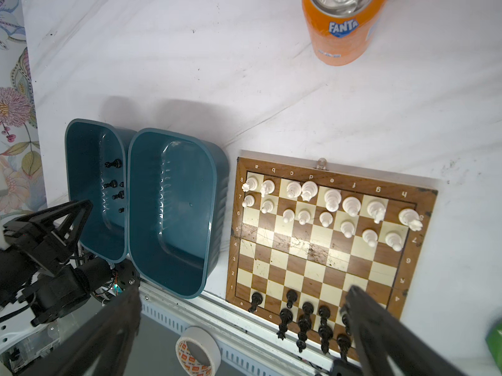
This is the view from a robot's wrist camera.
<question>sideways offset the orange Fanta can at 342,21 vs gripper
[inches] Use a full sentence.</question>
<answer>The lateral move that lines the hand up with the orange Fanta can at 342,21 is 3.0 in right.</answer>
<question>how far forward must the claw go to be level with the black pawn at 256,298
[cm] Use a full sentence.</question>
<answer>The axial distance from the jaws to the black pawn at 256,298 is 15.6 cm.</answer>
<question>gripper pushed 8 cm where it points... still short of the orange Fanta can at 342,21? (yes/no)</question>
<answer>Yes</answer>
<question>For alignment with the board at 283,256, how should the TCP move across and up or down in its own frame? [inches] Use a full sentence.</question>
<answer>To center the board at 283,256 on the tool axis, the gripper moves 2.5 in right and 5.8 in down.</answer>
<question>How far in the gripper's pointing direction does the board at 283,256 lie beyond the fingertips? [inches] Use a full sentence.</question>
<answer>For the fingertips to be even with the board at 283,256, the arm must advance 6.5 in.</answer>
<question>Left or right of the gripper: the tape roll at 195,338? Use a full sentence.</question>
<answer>Compared with the jaws, the tape roll at 195,338 is off to the left.</answer>
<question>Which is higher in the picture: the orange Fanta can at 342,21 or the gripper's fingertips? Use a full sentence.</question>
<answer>The orange Fanta can at 342,21 is higher in the picture.</answer>
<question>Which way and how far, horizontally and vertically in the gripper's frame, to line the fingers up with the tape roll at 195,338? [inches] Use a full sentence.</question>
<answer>Aligning the claw with the tape roll at 195,338 in the gripper's frame takes 3.4 in left and 14.0 in down.</answer>
